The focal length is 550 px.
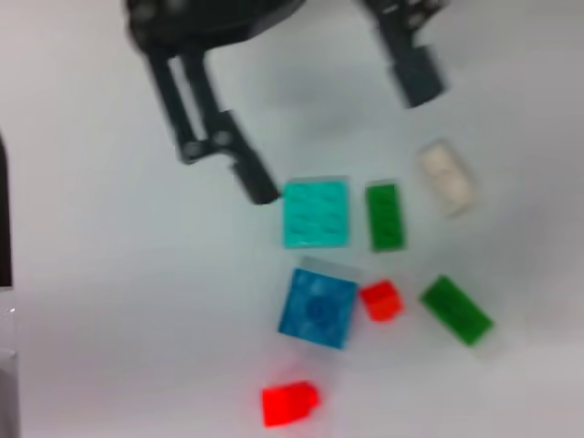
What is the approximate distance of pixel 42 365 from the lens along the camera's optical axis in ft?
0.89

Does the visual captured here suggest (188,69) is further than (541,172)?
No

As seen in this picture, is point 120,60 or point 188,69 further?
point 120,60

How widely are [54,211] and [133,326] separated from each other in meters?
0.07

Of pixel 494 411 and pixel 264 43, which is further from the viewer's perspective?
pixel 264 43

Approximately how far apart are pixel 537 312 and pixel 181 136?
187 millimetres

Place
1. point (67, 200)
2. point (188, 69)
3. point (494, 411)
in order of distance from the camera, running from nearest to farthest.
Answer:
point (188, 69) < point (494, 411) < point (67, 200)

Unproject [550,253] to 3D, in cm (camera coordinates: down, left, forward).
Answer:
(1.5, -12.1, 26.6)

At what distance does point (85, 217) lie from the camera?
0.29 meters

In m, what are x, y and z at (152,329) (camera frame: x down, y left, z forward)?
(0.053, 0.071, 0.272)

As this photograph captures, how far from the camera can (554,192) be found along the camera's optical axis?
0.27 metres

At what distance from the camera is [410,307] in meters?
0.27

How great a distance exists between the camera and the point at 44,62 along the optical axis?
0.30 meters

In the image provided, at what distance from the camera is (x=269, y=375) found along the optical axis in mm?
264

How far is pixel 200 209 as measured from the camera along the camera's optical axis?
0.926 ft

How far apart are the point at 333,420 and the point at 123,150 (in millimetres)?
172

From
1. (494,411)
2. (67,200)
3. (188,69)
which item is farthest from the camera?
(67,200)

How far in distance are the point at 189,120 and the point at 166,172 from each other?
4.73 inches

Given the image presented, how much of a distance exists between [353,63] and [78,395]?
0.21 metres

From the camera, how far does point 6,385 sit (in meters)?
0.27

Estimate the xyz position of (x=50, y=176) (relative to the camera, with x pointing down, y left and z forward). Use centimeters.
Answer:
(-2.4, 12.9, 29.1)

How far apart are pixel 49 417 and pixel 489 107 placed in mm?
264

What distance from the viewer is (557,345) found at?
0.847 feet
